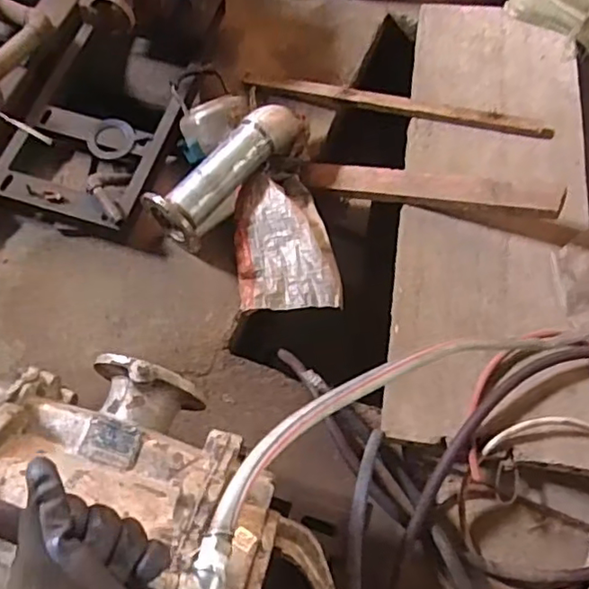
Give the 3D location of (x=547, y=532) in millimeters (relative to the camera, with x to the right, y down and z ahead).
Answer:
(571, 539, 1365)

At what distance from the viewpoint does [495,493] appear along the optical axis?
1312 millimetres

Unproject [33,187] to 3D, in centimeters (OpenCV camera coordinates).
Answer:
(-69.8, -28.7, 158.5)

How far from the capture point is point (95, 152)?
1.652 m

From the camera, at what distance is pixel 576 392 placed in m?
1.348

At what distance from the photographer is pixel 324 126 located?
5.980 feet

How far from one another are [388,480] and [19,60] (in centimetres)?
149.3

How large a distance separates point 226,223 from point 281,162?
0.230m

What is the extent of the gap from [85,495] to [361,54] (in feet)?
5.282

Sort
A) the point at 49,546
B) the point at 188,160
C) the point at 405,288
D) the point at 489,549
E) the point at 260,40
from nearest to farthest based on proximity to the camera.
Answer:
the point at 49,546 < the point at 489,549 < the point at 405,288 < the point at 188,160 < the point at 260,40

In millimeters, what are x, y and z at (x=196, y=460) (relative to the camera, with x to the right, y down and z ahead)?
(-149, 253, 905)

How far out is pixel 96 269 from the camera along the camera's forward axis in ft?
5.170

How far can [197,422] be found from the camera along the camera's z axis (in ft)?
4.607

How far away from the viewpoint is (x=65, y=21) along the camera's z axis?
175.9cm

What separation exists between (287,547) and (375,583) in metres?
0.482

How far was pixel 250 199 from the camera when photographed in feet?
5.303

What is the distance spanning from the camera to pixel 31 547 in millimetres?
370

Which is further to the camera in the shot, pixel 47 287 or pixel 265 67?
pixel 265 67

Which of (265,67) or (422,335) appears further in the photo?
(265,67)

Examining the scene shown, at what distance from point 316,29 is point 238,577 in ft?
5.319

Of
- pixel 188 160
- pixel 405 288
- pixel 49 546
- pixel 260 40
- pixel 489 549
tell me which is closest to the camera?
pixel 49 546

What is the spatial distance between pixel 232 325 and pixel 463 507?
0.680 meters
